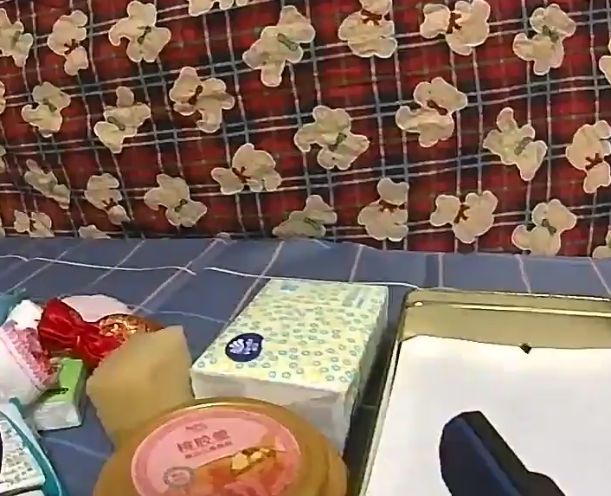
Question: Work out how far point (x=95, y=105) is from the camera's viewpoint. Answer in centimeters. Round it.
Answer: 57

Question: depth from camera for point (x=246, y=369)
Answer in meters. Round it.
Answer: 0.29

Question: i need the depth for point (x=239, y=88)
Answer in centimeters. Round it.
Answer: 54

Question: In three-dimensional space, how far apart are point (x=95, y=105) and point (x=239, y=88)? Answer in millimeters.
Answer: 178

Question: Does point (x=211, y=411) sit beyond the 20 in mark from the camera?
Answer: No.

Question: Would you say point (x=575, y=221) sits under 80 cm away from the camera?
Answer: Yes.

